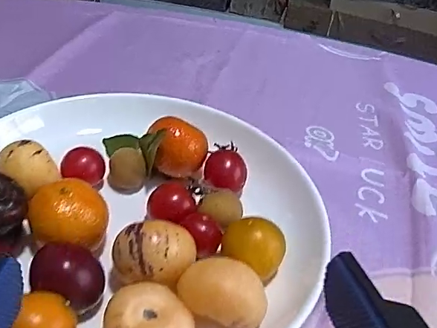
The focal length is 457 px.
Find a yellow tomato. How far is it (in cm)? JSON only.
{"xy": [251, 244], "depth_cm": 24.3}
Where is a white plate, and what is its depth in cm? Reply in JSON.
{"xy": [297, 246], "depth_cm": 26.6}
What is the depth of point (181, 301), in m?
0.22
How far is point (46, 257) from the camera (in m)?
0.22
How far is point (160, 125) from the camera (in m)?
0.32
